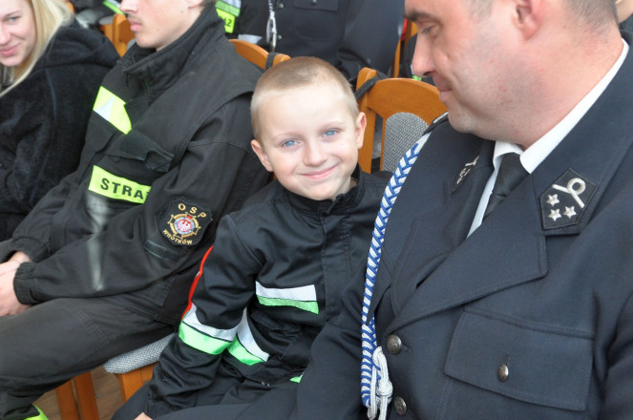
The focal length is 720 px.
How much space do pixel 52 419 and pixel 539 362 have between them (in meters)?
1.72

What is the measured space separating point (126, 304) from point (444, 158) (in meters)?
0.86

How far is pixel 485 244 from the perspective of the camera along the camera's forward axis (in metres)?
0.90

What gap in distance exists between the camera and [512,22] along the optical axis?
2.78 ft

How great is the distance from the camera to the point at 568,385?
0.81 metres

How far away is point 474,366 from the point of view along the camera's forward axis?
0.86 meters

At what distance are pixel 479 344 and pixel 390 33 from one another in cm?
186

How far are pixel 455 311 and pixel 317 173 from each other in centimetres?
54

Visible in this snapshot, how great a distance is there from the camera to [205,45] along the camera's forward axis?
1.74 m

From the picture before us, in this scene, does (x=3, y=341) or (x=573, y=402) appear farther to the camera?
(x=3, y=341)

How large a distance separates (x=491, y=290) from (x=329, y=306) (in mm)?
567

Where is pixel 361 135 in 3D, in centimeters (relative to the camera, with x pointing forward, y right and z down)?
(148, 9, -15)

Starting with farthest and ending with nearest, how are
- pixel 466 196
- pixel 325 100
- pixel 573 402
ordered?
pixel 325 100 > pixel 466 196 > pixel 573 402

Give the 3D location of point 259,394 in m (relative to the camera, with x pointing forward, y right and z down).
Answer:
(1.40, -0.11, 0.36)

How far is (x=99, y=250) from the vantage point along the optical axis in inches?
65.8

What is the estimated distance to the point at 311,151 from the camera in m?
1.37

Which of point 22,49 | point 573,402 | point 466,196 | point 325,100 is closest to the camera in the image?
point 573,402

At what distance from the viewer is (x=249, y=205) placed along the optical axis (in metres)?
1.46

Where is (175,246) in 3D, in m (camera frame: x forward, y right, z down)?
(1.59, -0.31, 0.08)

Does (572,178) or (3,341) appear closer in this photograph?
(572,178)

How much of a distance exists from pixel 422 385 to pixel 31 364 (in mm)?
971

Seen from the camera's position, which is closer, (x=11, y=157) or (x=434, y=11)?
(x=434, y=11)

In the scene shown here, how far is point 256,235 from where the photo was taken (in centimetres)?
139
